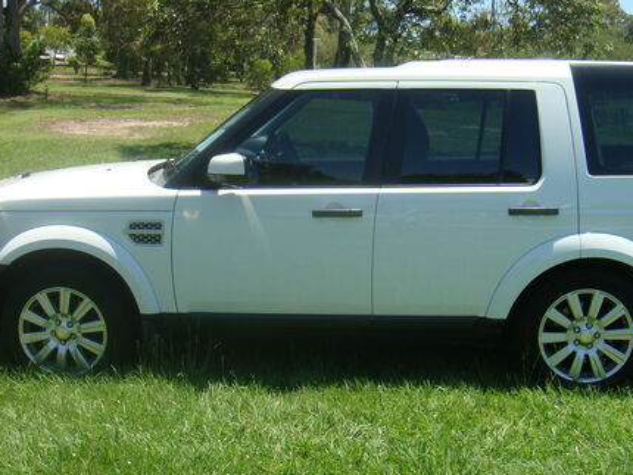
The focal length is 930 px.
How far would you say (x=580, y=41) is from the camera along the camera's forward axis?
19.9 m

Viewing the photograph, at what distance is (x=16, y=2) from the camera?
38.4m

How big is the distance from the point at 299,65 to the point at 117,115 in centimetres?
3090

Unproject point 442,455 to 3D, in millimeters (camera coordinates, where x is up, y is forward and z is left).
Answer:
(-1002, 4246, -579)

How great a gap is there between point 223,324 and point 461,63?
2046 millimetres

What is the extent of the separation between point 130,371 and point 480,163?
2319 millimetres

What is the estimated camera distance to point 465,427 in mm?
4630

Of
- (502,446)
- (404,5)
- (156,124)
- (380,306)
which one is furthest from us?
(156,124)

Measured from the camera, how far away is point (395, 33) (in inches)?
726

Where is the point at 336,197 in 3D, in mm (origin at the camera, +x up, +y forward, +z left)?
(219, 5123, -110)

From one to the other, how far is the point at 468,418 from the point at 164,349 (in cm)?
187

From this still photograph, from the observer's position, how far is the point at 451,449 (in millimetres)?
4326

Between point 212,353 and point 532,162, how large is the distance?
7.49ft

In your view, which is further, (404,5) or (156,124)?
(156,124)

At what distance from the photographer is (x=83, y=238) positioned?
17.2 ft

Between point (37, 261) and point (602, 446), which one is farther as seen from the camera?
point (37, 261)

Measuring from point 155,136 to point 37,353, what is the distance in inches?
917

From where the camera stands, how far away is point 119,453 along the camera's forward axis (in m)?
4.27

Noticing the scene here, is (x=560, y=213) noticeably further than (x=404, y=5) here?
No

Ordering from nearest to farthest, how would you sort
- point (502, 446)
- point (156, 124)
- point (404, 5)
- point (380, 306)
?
point (502, 446), point (380, 306), point (404, 5), point (156, 124)

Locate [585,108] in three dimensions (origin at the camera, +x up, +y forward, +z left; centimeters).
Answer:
(72, 514, -150)

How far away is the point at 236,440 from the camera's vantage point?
445 cm

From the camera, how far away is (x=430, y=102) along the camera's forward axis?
5214mm
